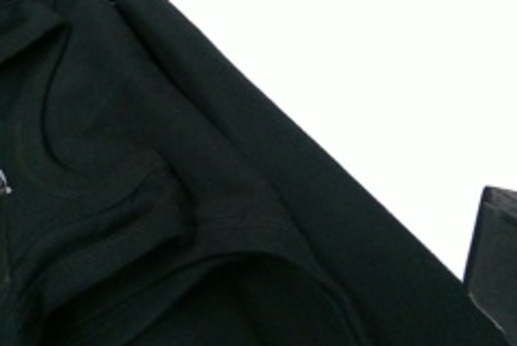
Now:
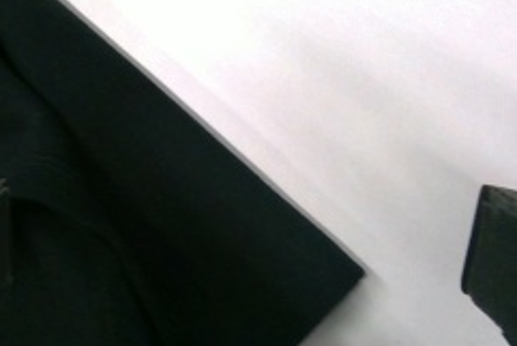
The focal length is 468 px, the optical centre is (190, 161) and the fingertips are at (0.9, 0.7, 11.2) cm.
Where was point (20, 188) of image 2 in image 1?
[256, 241]
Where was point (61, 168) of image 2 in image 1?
[285, 228]
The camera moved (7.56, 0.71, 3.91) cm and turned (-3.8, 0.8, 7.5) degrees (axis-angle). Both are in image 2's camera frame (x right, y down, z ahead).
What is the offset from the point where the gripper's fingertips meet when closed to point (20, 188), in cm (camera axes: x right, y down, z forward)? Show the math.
Same point in image 1: (256, 241)
Lens distortion: small
Without the rotation = (256, 241) rotated by (3.8, -0.8, -7.5) degrees = (257, 201)
Parallax in x = 257 − 20 = 237 px
Pixels from centre = 257 − 190 = 67 px
Depth = (focal length × move right − pixels from centre × move ahead) ÷ parallax = (468 × 7.56 − 67 × 3.91) ÷ 237 = (3538.08 − 261.97) ÷ 237 = 3276.11 ÷ 237 = 13.8 cm
Right of the camera = (x − centre x) × depth ÷ focal length = (20 − 190) × 13.8 ÷ 468 = -5.0 cm
Down from the camera = (y − centre y) × depth ÷ focal length = (188 − 161) × 13.8 ÷ 468 = 0.8 cm
Offset = (right, down, depth) − fingertips = (-5.0, 0.8, 13.8) − (0.9, 0.7, 11.2) = (-5.9, 0.1, 2.6) cm
Between the fingers? no
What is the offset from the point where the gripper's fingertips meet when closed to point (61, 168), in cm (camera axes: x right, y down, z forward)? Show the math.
Same point in image 1: (285, 228)
Lens distortion: small
Without the rotation = (285, 228) rotated by (3.8, -0.8, -7.5) degrees = (283, 184)
Parallax in x = 283 − 61 = 222 px
Pixels from centre = 283 − 190 = 93 px
Depth = (focal length × move right − pixels from centre × move ahead) ÷ parallax = (468 × 7.56 − 93 × 3.91) ÷ 222 = (3538.08 − 363.63) ÷ 222 = 3174.45 ÷ 222 = 14.3 cm
Right of the camera = (x − centre x) × depth ÷ focal length = (61 − 190) × 14.3 ÷ 468 = -3.9 cm
Down from the camera = (y − centre y) × depth ÷ focal length = (168 − 161) × 14.3 ÷ 468 = 0.2 cm
Offset = (right, down, depth) − fingertips = (-3.9, 0.2, 14.3) − (0.9, 0.7, 11.2) = (-4.8, -0.5, 3.1) cm
Between the fingers? no
